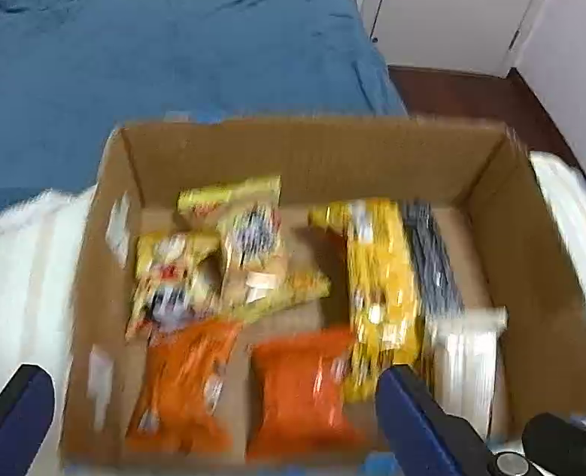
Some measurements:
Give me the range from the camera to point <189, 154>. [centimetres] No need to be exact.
approx. 37 cm
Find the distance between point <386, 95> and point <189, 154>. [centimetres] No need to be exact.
approx. 85 cm
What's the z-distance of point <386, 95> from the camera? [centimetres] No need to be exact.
approx. 110 cm
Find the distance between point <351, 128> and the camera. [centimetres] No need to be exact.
approx. 36 cm
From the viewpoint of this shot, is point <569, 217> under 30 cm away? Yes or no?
no
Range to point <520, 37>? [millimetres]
approx. 1957 mm
